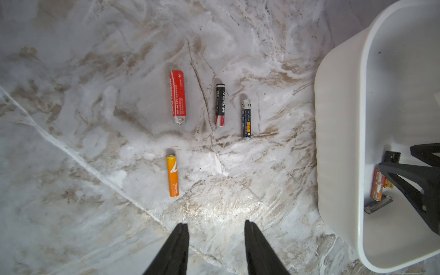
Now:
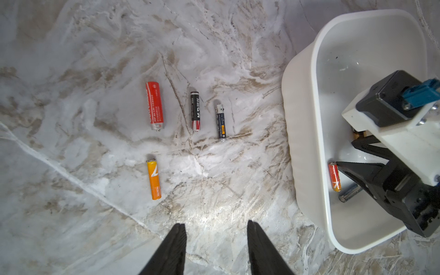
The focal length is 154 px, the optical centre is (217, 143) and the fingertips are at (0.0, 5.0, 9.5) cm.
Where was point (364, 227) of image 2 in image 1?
[397, 243]
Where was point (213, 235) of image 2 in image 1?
[229, 237]
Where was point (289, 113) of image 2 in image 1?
[320, 113]
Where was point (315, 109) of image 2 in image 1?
[360, 108]
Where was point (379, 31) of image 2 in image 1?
out of view
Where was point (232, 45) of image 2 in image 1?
[265, 33]
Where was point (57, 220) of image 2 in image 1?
[74, 209]
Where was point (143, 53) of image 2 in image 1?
[168, 38]
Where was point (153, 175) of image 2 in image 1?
[172, 171]
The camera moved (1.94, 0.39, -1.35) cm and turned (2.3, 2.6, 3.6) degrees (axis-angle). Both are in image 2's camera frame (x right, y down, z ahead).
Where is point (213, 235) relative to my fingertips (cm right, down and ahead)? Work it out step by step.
In image 1: (229, 237)
Lens distortion: small
With the camera's turn undone = (229, 237) rotated by (-2.3, -2.6, -3.6) degrees = (228, 245)
Parallax in x = 228 - 213 = 15 px
Pixels from centre = 228 - 217 = 11 px
Depth = (focal length × move right - pixels from centre × move ahead) / parallax = (154 × 1.94 - 11 × (-1.35)) / 15 = (298.76 - (-14.85)) / 15 = 313.61 / 15 = 20.9 cm
Right of the camera ≈ -0.5 cm
Down from the camera ≈ 11.7 cm
Offset = (right, down, depth) - fingertips = (-0.5, 11.7, 20.9) - (0.0, 5.0, 9.5) = (-0.5, 6.7, 11.4) cm
Between the fingers? no
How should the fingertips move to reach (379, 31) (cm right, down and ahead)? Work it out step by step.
In image 1: out of view, so can't triangulate
Depth ≈ 16.7 cm
Right of the camera ≈ 17.5 cm
Down from the camera ≈ -11.3 cm
Offset = (right, down, depth) - fingertips = (17.5, -11.3, 16.7) - (0.0, 5.0, 9.5) = (17.5, -16.3, 7.2) cm
Between the fingers? no
